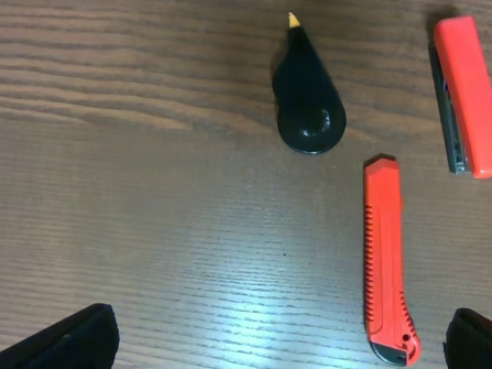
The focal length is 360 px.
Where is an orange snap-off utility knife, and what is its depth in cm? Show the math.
Location: (393, 337)
Edges: (372, 163), (397, 365)
Apparent size = √((397 - 372)² + (365 - 163)²) = 204 px
Real size ≈ 14.5 cm
Depth = focal length × real size / apparent size = 360 × 14.5 / 204 = 25.6 cm
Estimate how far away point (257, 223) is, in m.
0.265
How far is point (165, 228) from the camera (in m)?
0.267
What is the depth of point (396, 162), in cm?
25.9
